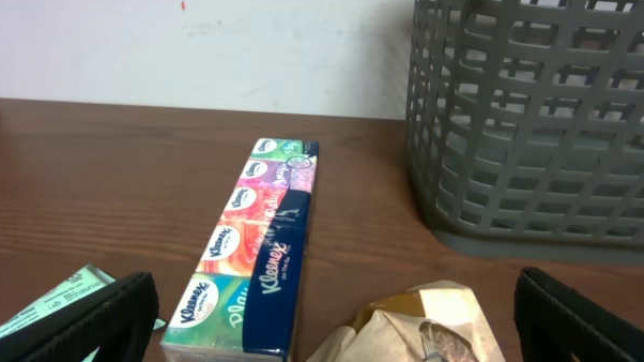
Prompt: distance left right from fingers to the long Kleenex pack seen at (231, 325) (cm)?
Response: Left by 5.4 cm

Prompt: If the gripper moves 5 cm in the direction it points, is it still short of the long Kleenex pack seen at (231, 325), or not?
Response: Yes

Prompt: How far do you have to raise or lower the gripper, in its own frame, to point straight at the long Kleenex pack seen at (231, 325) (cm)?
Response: Down by 10.3 cm

